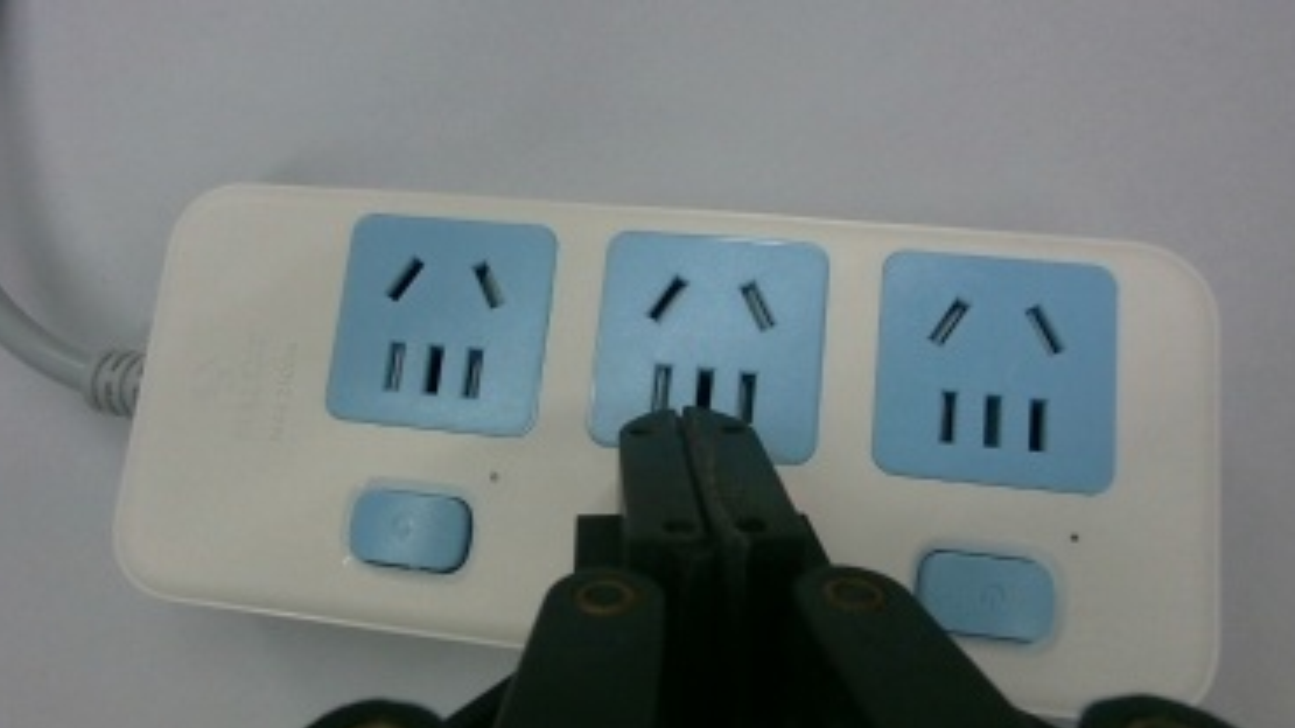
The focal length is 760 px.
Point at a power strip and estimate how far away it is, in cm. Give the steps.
Position in the image: (414, 344)
Endpoints: (140, 402), (1214, 488)
Apparent size = √((1214 − 140)² + (488 − 402)²) = 1077 px
Real size ≈ 16.4 cm
Depth = focal length × real size ÷ apparent size = 760 × 16.4 ÷ 1077 = 11.6 cm
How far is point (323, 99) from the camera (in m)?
0.163
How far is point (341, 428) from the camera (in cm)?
11.9
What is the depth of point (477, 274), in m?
0.121
